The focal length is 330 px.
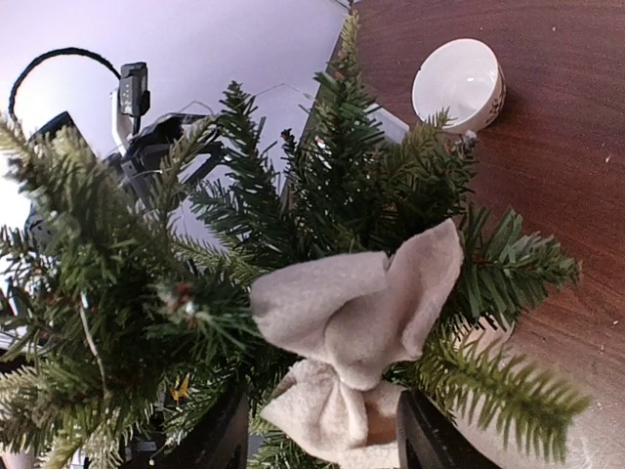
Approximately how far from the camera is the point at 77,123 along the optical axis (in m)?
0.508

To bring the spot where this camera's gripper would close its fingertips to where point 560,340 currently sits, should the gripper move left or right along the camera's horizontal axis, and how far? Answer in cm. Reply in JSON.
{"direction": "right", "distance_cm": 22.6}

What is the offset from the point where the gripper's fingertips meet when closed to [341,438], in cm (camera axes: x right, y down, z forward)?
(0.7, 1.8, 0.9)

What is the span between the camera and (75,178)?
0.073 metres

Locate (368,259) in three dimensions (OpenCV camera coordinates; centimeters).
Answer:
(1.4, 0.7, 8.7)

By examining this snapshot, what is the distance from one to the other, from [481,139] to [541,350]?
0.803 feet

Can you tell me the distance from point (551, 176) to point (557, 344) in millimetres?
166

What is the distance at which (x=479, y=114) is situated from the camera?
29.5 centimetres

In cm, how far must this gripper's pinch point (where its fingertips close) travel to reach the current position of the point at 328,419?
1.8

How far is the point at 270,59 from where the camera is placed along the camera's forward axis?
657 millimetres

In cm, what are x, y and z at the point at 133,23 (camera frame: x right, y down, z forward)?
(-36.3, -41.0, 49.4)

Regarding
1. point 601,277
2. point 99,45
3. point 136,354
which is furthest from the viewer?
point 99,45

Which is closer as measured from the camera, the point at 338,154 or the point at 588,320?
the point at 338,154

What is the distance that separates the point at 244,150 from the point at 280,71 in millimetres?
606

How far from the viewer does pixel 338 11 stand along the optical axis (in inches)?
26.91

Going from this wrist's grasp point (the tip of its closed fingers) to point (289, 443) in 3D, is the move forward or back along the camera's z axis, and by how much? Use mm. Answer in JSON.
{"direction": "forward", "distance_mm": 76}

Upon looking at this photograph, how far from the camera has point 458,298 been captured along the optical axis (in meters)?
0.096

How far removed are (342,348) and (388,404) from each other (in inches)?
1.21

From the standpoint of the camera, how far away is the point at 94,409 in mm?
73

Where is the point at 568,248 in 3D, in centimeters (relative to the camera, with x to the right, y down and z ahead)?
(24.0, 1.6, 25.3)

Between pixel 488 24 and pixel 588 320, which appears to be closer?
pixel 588 320

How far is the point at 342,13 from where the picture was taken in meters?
0.689

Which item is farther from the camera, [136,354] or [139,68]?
[139,68]

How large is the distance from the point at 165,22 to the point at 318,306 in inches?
27.24

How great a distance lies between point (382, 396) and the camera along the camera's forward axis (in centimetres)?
10.2

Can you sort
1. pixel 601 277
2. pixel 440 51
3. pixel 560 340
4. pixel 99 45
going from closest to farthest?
pixel 601 277
pixel 560 340
pixel 440 51
pixel 99 45

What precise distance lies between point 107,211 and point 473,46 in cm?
38.6
